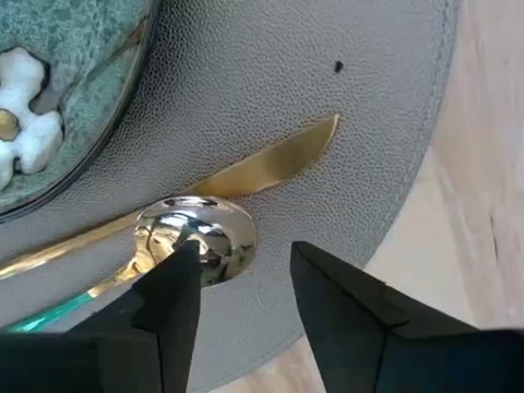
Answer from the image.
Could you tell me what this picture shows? A black two-fingered gripper is held over a round grey textured placemat with shiny cutlery and part of a green dish on it, all on a light wood surface.
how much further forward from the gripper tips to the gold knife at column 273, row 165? That'd be 1.6 inches.
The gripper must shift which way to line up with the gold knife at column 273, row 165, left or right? Easy: right.
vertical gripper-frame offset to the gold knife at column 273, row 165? Looks like 0.7 inches up.
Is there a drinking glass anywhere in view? No, there is no drinking glass in view.
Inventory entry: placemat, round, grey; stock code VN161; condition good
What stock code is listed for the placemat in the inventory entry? VN161
